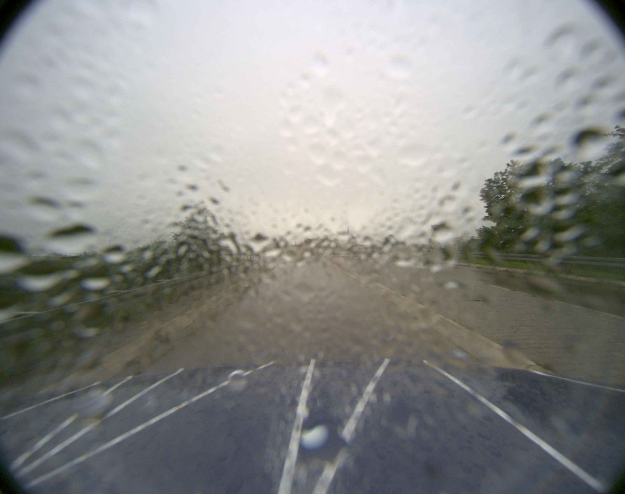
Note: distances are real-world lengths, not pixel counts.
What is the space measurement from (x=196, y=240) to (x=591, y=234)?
2796 centimetres

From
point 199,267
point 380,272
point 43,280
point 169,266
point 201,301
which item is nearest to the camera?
point 201,301

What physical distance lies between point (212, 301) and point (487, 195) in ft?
112

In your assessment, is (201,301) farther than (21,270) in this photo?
No

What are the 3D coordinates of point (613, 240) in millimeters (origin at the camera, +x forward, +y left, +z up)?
(11929, -16308, 497)

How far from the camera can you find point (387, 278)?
8.96 meters

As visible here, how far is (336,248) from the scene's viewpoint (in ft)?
124

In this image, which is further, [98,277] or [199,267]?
[98,277]

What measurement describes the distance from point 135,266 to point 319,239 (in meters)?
28.8

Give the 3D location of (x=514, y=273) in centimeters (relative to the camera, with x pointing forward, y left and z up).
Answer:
(1112, -1017, -122)

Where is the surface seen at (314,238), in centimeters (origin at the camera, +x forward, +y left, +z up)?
(4354, -11, 210)

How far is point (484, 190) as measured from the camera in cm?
2796

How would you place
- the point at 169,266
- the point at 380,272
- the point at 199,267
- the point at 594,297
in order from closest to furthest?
the point at 380,272, the point at 594,297, the point at 169,266, the point at 199,267

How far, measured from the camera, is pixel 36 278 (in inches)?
1162

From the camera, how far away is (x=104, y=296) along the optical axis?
27.8 m

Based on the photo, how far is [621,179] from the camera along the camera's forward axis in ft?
45.2

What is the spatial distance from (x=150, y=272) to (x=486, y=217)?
38092mm

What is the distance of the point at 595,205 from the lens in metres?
14.0

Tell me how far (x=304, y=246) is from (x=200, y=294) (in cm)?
3240

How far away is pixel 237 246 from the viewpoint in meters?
65.0

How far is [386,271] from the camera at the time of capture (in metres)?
11.2

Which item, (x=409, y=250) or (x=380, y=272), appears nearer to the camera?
(x=380, y=272)

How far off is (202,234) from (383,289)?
63.4 ft
